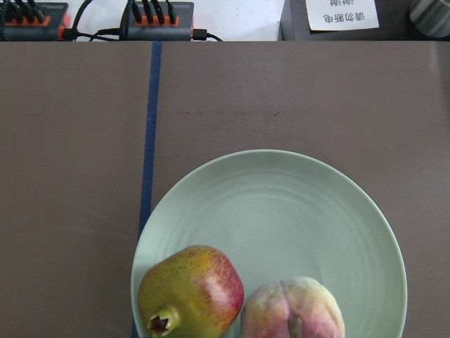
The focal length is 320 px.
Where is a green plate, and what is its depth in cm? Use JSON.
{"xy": [286, 216], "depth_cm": 29.7}
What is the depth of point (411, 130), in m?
0.315
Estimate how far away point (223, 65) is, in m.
0.332
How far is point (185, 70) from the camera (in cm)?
33.2
